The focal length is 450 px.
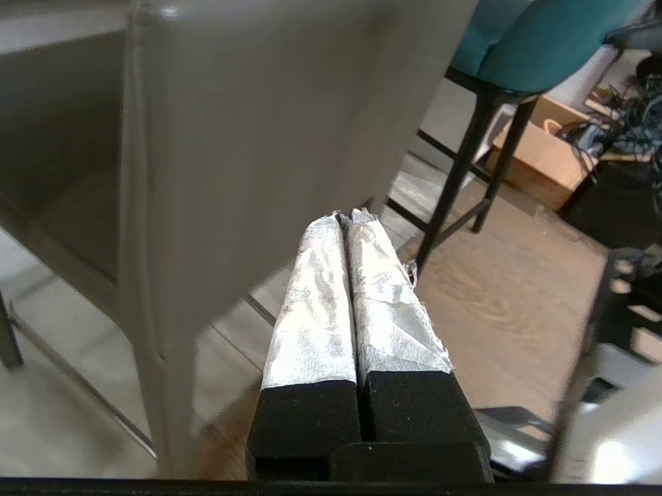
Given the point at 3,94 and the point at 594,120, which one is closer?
the point at 3,94

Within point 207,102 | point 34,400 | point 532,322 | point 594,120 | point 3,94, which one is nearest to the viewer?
point 207,102

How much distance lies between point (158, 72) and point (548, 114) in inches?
70.28

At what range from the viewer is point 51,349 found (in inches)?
32.61

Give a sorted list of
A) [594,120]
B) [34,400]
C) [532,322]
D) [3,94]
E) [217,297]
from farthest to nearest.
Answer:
1. [594,120]
2. [532,322]
3. [34,400]
4. [3,94]
5. [217,297]

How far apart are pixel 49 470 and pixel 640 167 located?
1.630 meters

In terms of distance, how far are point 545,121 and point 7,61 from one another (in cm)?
164.0

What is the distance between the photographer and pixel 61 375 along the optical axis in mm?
801

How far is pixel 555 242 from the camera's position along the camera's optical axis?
1.569 metres

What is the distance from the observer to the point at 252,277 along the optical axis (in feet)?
1.247

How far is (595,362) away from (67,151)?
1.871 feet

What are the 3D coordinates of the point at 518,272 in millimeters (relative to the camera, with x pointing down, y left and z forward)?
(76, -572, 1417)

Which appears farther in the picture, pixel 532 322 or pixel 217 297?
pixel 532 322

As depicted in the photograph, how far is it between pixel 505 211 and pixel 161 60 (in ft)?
5.318

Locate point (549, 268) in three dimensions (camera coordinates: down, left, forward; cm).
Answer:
(6.6, -69.6, 148.2)

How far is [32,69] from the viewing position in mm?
498

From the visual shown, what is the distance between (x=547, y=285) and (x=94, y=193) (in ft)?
4.459

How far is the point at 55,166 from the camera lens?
39.6 cm

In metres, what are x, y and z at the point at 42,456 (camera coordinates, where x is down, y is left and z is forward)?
(0.345, 0.477, 0.701)

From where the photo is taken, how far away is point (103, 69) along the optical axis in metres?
0.537

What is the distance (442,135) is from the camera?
141.9 centimetres

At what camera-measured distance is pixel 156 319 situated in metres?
0.294
